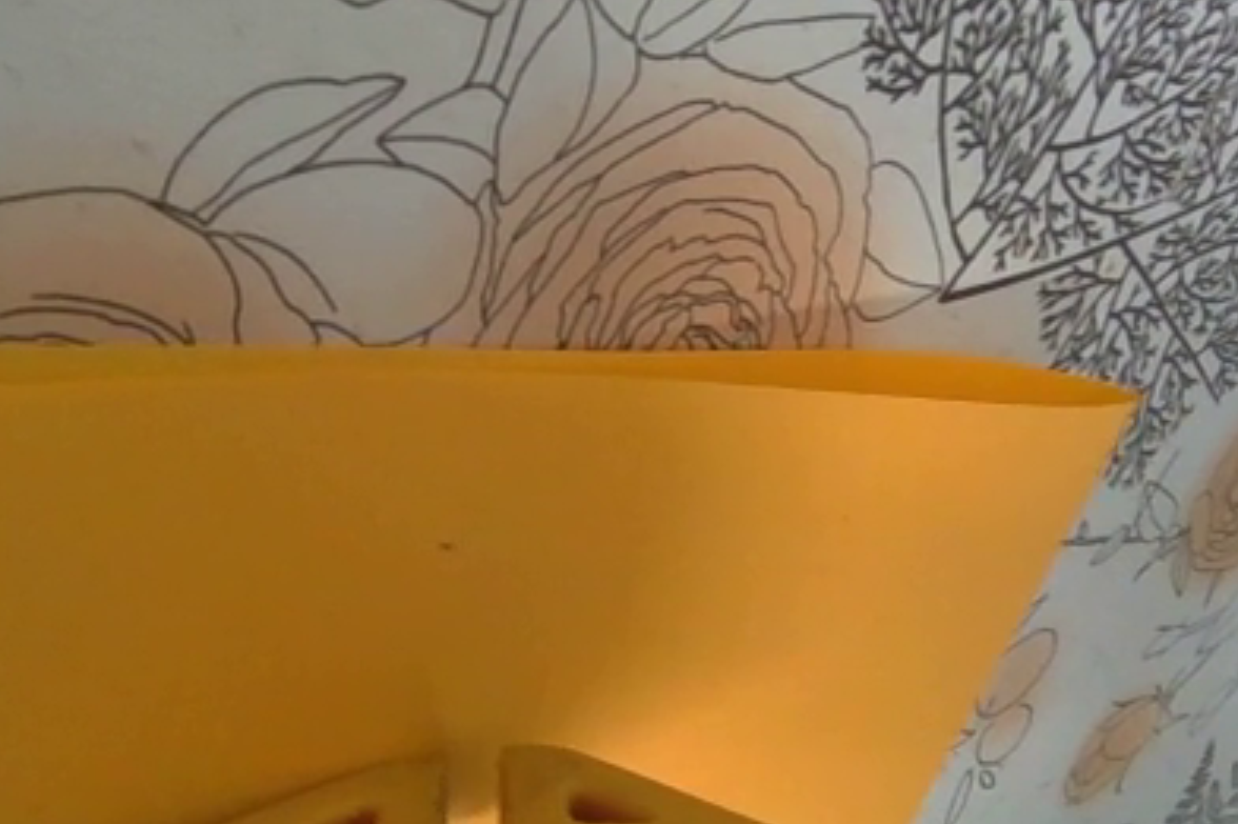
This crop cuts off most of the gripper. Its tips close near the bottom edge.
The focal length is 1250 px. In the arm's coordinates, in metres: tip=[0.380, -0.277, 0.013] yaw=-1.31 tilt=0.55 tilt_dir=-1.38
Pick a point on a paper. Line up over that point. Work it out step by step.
Paper: at (462, 576)
Going straight down, the gripper lands at: (456, 793)
Error right in the picture ≈ -0.002 m
Error up in the picture ≈ 0.024 m
Picture right, in the arm's axes = (cos(yaw), sin(yaw)) = (cos(-1.31), sin(-1.31)) = (0.258, -0.966)
Picture up, in the arm's axes = (-sin(yaw), cos(yaw)) = (0.966, 0.258)
Move = error right × picture right + error up × picture up = -0.002 × (0.258, -0.966) + 0.024 × (0.966, 0.258) = (0.023, 0.008) m
Goal = tip + move = (0.380, -0.277) + (0.023, 0.008) = (0.403, -0.269) m
Distance to move = √(0.023² + 0.008²) = 0.024 m
Lined up to begin with (within 0.02 m)? 0.024 ≥ 0.02, so no
